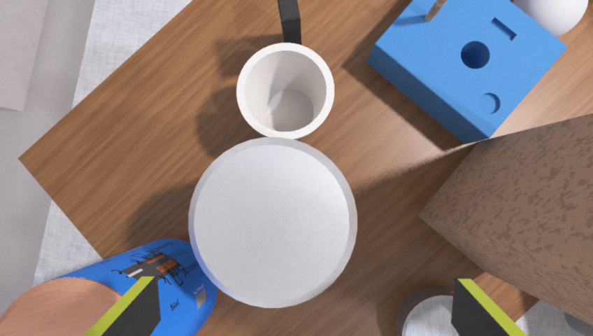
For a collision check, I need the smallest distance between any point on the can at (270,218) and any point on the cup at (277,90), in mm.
5
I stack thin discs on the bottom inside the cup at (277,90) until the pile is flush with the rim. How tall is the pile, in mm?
57
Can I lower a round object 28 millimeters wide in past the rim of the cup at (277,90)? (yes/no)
Yes.
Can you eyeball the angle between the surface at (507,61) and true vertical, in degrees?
90
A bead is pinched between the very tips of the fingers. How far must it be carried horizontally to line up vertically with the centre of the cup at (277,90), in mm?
90
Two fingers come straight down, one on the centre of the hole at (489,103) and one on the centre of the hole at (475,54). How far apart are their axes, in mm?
34
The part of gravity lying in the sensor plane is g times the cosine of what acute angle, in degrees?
87
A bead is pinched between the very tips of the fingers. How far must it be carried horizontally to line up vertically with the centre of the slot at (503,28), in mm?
189
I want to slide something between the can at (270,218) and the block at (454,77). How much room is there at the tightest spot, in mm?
86
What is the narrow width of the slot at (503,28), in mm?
6
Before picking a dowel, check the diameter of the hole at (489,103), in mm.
14
